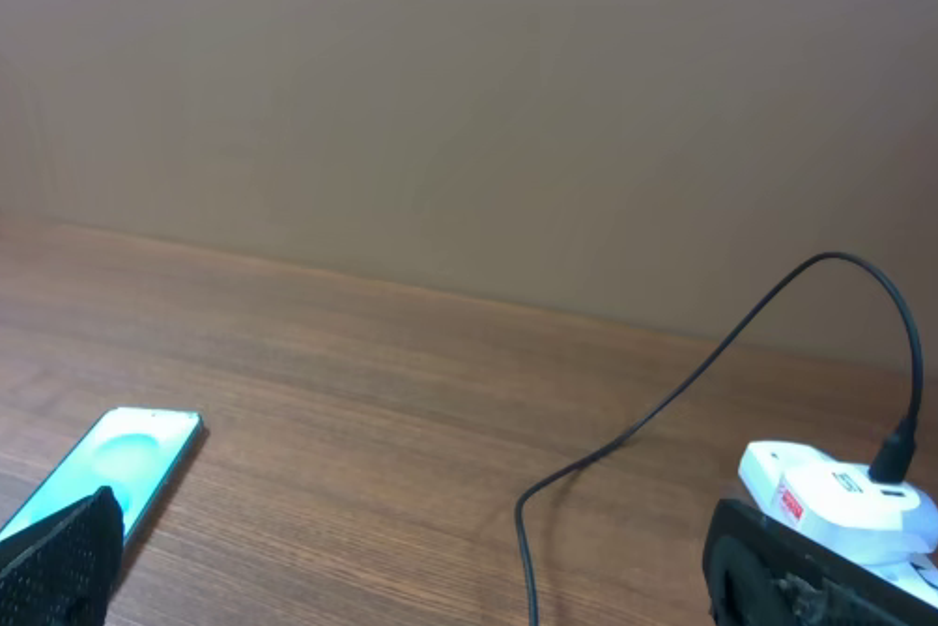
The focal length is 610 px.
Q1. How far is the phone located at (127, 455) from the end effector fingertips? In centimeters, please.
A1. 33.4 cm.

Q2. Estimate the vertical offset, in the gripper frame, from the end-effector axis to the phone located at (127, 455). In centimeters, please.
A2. 16.8 cm down.

